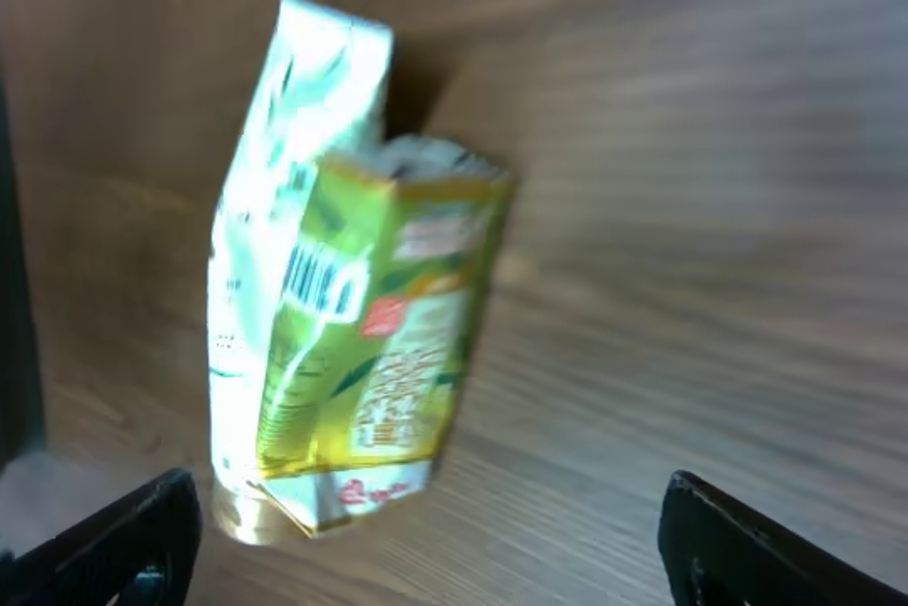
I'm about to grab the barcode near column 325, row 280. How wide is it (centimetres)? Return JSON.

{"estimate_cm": 2.6}

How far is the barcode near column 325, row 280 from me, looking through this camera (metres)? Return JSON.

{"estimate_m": 0.167}

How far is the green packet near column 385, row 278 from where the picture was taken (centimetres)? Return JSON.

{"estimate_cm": 16.8}

